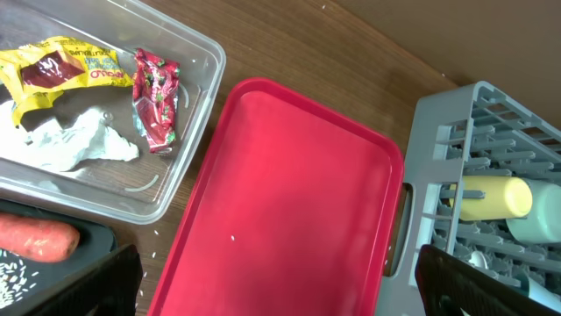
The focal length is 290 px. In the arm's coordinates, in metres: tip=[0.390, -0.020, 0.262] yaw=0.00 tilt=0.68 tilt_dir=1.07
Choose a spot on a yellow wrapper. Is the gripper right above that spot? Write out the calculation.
Yellow wrapper: at (55, 65)
Going straight down, the gripper lands at: (198, 213)
Gap right in the image ≈ -0.143 m
Gap up in the image ≈ 0.142 m
Image right, in the arm's axes = (cos(yaw), sin(yaw)) = (cos(0.00), sin(0.00)) = (1.000, 0.000)
Image up, in the arm's axes = (-sin(yaw), cos(yaw)) = (0.000, 1.000)
Move = gap right × image right + gap up × image up = -0.143 × (1.000, 0.000) + 0.142 × (0.000, 1.000) = (-0.143, 0.142) m
Goal = tip + move = (0.390, -0.020) + (-0.143, 0.142) = (0.247, 0.122) m
Distance to move = √((-0.143)² + 0.142²) = 0.202 m
Lined up (within 0.02 m)? 0.202 ≥ 0.02, so no
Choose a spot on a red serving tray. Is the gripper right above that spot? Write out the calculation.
Red serving tray: at (279, 247)
Going straight down, the gripper lands at: (198, 213)
Gap right in the image ≈ 0.107 m
Gap up in the image ≈ -0.045 m
Image right, in the arm's axes = (cos(yaw), sin(yaw)) = (cos(0.00), sin(0.00)) = (1.000, 0.000)
Image up, in the arm's axes = (-sin(yaw), cos(yaw)) = (0.000, 1.000)
Move = gap right × image right + gap up × image up = 0.107 × (1.000, 0.000) + (-0.045) × (0.000, 1.000) = (0.107, -0.045) m
Goal = tip + move = (0.390, -0.020) + (0.107, -0.045) = (0.497, -0.065) m
Distance to move = √(0.107² + (-0.045)²) = 0.116 m
Lined up (within 0.02 m)? 0.116 ≥ 0.02, so no
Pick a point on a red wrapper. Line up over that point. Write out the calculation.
Red wrapper: at (156, 75)
Going straight down, the gripper lands at: (198, 213)
Gap right in the image ≈ -0.057 m
Gap up in the image ≈ 0.159 m
Image right, in the arm's axes = (cos(yaw), sin(yaw)) = (cos(0.00), sin(0.00)) = (1.000, 0.000)
Image up, in the arm's axes = (-sin(yaw), cos(yaw)) = (0.000, 1.000)
Move = gap right × image right + gap up × image up = -0.057 × (1.000, 0.000) + 0.159 × (0.000, 1.000) = (-0.057, 0.159) m
Goal = tip + move = (0.390, -0.020) + (-0.057, 0.159) = (0.333, 0.139) m
Distance to move = √((-0.057)² + 0.159²) = 0.169 m
Lined up before the move (within 0.02 m)? 0.169 ≥ 0.02, so no
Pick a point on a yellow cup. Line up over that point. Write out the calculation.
Yellow cup: at (505, 203)
Going straight down, the gripper lands at: (198, 213)
Gap right in the image ≈ 0.403 m
Gap up in the image ≈ 0.015 m
Image right, in the arm's axes = (cos(yaw), sin(yaw)) = (cos(0.00), sin(0.00)) = (1.000, 0.000)
Image up, in the arm's axes = (-sin(yaw), cos(yaw)) = (0.000, 1.000)
Move = gap right × image right + gap up × image up = 0.403 × (1.000, 0.000) + 0.015 × (0.000, 1.000) = (0.403, 0.015) m
Goal = tip + move = (0.390, -0.020) + (0.403, 0.015) = (0.793, -0.005) m
Distance to move = √(0.403² + 0.015²) = 0.403 m
Lined up before the move (within 0.02 m)? 0.403 ≥ 0.02, so no
